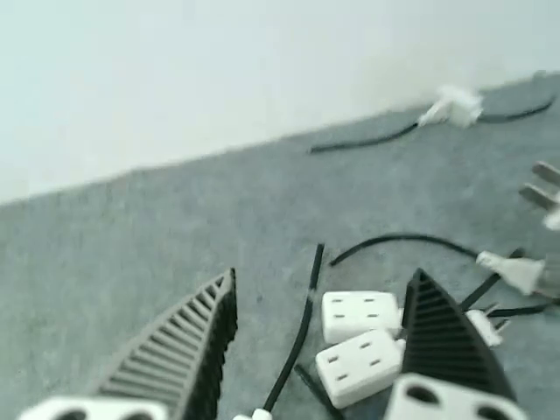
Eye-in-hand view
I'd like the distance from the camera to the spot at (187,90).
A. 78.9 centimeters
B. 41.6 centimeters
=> B
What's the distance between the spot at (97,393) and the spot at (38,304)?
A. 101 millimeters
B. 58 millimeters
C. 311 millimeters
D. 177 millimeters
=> C
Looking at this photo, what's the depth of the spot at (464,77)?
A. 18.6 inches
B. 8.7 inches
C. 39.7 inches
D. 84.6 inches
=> A
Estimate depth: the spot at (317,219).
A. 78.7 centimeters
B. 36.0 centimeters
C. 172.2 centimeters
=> B
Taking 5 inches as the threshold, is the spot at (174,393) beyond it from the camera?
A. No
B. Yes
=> A
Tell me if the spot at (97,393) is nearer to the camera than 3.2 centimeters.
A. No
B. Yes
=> A
